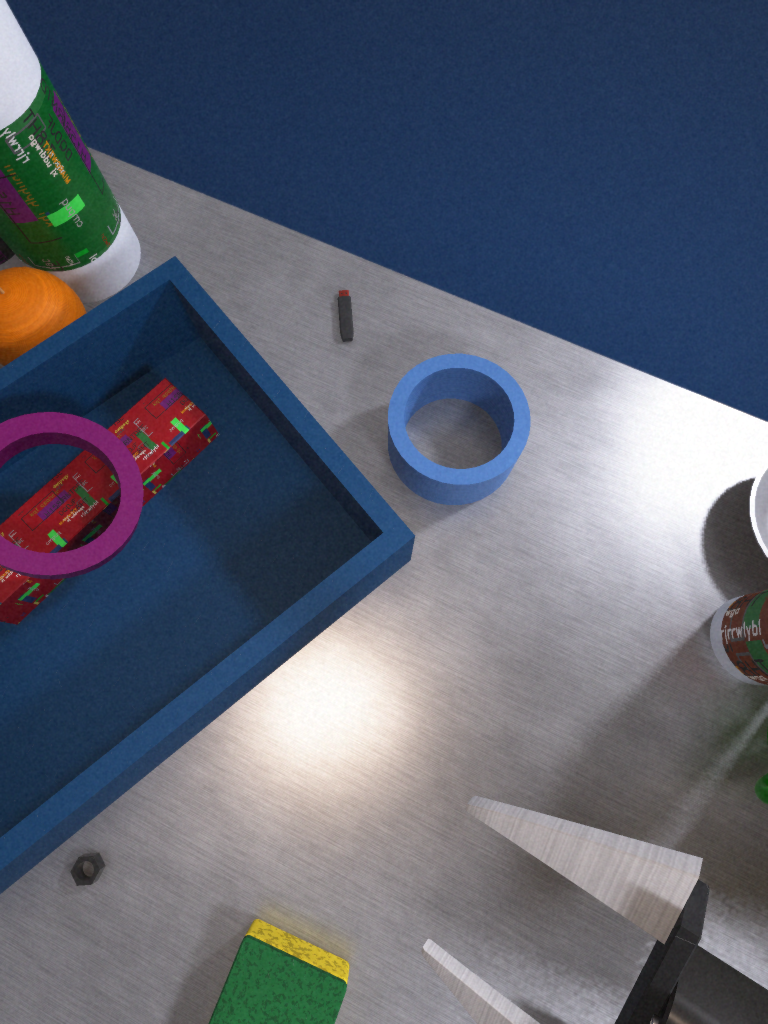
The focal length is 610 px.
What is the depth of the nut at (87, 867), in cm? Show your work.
Real size ≈ 1.8 cm
Endpoints: (81, 855), (94, 882)
Size in the image = √((94 - 81)² + (882 - 855)²) = 30 px
Distance = focal length · real size / size in the image = 610 · 1.8 / 30 = 36.6 cm
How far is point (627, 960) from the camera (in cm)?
37.4
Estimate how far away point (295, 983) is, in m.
0.344
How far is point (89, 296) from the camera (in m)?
0.497
